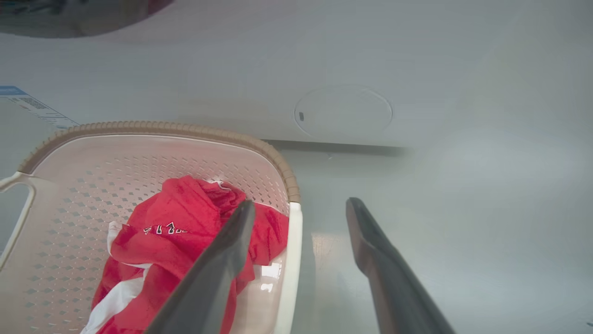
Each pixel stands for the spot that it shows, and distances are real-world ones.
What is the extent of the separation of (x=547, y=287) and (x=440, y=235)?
0.345ft

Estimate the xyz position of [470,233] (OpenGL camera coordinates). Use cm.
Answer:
(20.0, -5.6, -25.8)

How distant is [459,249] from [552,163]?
0.145 m

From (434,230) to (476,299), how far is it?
7.9 centimetres

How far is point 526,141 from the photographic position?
0.868ft

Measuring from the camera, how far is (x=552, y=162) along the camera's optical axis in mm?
248

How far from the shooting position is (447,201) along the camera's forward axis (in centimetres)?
27.5

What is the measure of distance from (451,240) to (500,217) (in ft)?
0.197

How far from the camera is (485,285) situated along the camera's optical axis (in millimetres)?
236

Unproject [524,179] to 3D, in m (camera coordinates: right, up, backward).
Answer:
(0.263, 0.006, -0.254)

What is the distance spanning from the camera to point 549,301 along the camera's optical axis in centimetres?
20.9

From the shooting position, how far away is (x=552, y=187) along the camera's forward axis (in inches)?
9.43

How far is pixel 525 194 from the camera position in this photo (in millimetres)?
249

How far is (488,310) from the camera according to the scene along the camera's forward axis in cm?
22.7

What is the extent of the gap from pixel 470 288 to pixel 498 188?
0.396 ft

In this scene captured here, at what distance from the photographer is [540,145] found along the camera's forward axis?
25.8cm

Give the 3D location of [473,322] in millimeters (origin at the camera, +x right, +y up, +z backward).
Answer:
(184, -143, -229)

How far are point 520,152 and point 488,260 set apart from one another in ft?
0.447
